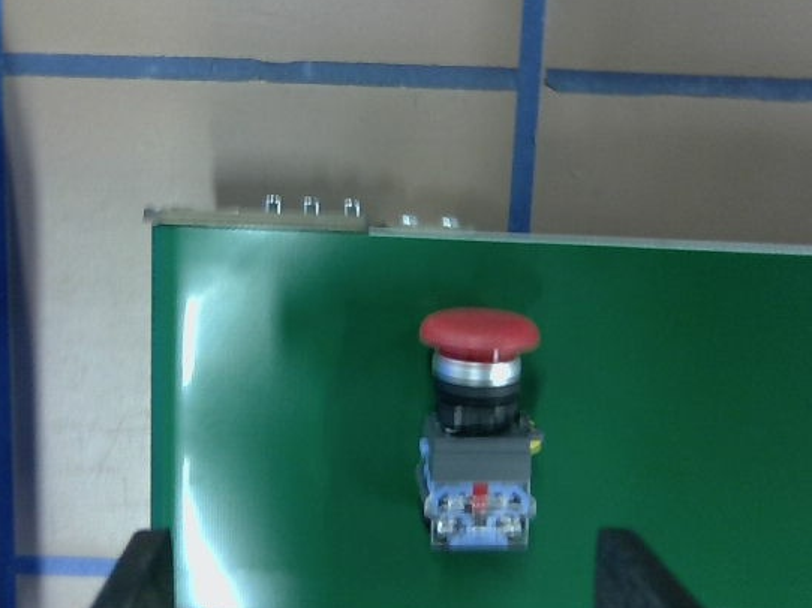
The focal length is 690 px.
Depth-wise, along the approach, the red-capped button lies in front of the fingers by 0.086 m.
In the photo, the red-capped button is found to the right of the gripper.
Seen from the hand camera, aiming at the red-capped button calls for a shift up.
